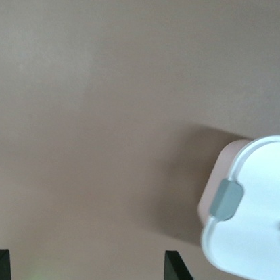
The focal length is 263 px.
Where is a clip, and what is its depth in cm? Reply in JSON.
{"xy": [226, 200], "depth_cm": 40.4}
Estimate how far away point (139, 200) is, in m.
0.585
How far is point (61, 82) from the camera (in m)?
0.541
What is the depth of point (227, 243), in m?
0.425
